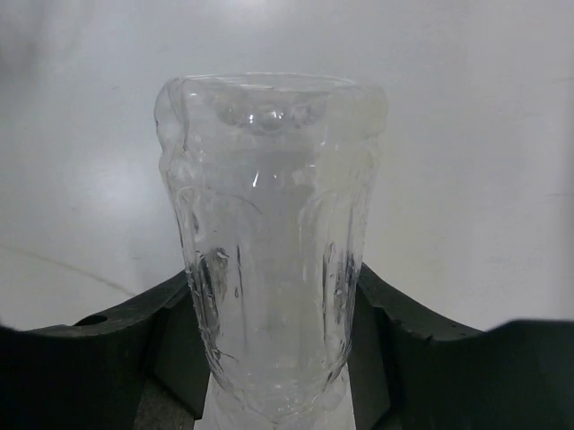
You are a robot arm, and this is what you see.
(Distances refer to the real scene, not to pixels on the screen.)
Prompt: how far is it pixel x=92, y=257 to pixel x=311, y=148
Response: 13.1 cm.

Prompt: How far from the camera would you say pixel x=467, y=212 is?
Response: 21.6 cm.

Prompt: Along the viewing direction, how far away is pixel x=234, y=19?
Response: 16.2 cm.

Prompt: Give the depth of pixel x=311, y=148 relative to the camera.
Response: 18.7 cm.

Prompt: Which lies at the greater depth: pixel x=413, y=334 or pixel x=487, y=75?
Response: Pixel x=487, y=75.

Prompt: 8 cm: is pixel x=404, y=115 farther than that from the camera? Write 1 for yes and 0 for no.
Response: 1

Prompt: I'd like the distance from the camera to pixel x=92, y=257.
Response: 18.8 cm.

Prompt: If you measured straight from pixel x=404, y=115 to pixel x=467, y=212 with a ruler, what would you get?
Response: 7.5 cm.

